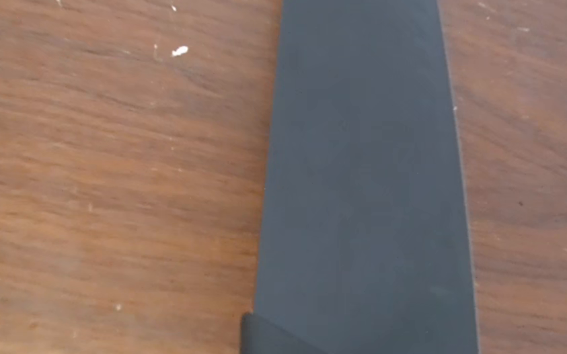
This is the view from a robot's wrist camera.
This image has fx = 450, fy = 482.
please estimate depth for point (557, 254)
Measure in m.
roughly 0.189 m
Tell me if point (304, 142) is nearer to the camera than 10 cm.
no
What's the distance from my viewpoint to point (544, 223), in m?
roughly 0.191 m
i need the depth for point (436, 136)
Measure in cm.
roughly 19.0 cm
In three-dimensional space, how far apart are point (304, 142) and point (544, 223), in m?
roughly 0.104 m
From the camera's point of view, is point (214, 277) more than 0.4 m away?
no
